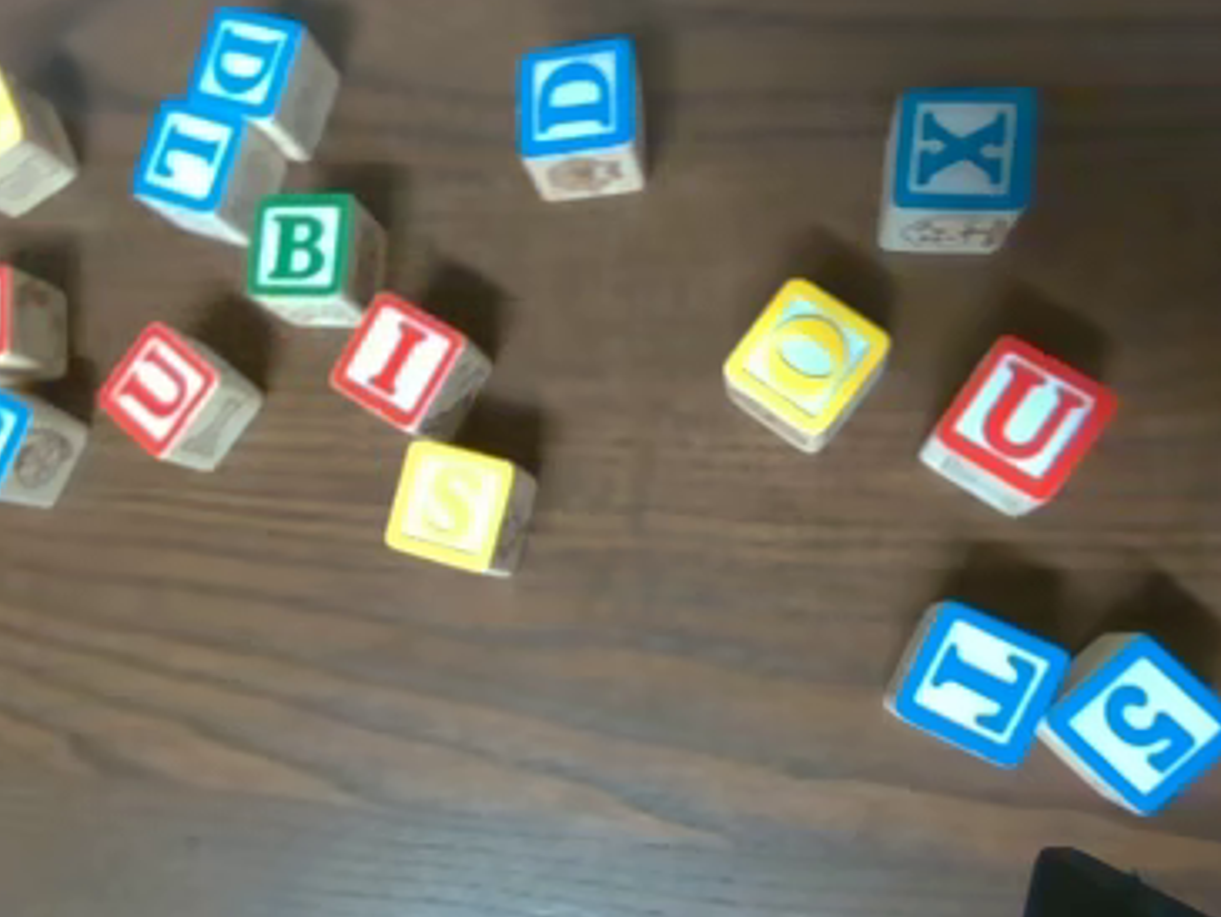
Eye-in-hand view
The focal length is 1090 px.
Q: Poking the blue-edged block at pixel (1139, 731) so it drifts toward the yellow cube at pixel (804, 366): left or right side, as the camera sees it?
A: right
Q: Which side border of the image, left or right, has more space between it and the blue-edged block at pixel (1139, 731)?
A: left
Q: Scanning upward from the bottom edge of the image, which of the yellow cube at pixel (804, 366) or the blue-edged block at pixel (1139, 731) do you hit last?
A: the yellow cube
